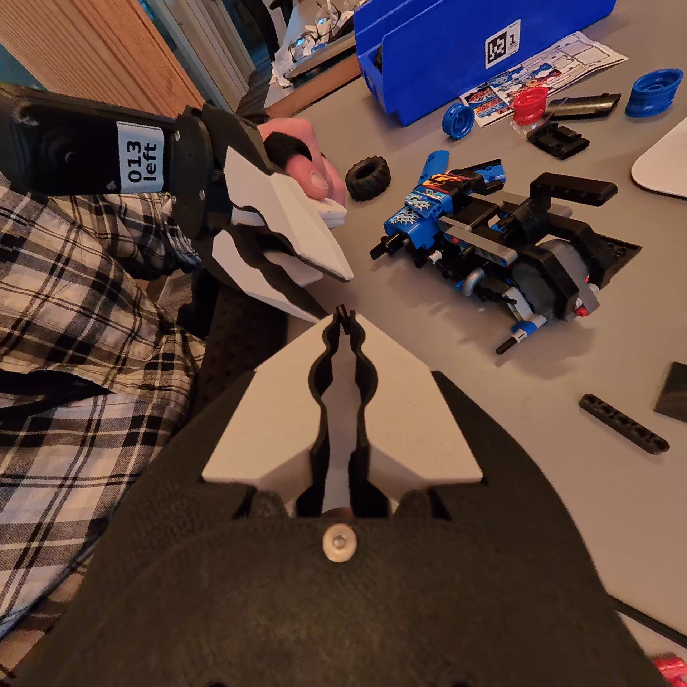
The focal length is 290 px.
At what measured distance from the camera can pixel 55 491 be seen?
7.49 inches

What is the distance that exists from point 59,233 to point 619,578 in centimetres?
46.2

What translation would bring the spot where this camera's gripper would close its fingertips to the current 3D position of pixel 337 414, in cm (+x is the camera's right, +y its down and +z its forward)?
(-0.5, 7.3, 8.1)

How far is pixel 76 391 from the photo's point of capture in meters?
0.22

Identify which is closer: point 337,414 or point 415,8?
point 337,414

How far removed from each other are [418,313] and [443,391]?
0.566ft

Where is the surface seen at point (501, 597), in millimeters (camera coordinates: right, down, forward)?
(24, 38, 44)

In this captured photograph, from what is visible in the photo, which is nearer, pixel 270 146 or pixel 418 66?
pixel 270 146

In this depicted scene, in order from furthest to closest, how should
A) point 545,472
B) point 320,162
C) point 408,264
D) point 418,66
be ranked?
point 418,66 → point 408,264 → point 320,162 → point 545,472

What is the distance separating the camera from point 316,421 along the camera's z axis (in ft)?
0.25

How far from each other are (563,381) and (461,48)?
42.0 cm

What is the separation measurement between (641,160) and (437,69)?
268 millimetres

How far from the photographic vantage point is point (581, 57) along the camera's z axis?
0.33 metres

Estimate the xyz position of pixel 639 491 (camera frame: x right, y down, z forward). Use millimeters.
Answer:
(148, 74, 144)

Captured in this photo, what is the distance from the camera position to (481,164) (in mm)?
300

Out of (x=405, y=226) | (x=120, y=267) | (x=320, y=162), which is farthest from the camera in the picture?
(x=120, y=267)

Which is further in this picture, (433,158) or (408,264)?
(433,158)

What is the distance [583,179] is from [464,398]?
14.0cm

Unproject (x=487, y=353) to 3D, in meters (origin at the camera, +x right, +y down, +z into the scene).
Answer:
(0.105, 0.007, 0.209)

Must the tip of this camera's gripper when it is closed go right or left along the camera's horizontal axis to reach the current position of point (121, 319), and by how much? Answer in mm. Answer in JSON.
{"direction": "left", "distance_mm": 221}

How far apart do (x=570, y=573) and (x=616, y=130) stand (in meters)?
0.38

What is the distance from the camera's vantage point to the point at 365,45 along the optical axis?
479 millimetres

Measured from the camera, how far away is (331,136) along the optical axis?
50.3cm

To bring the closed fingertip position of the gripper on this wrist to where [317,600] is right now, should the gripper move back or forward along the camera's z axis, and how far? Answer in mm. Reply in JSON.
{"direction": "back", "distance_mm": 109}

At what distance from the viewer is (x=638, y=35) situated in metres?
0.31

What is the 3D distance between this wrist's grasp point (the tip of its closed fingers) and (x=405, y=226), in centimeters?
12.0

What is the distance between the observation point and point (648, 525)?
5.41 inches
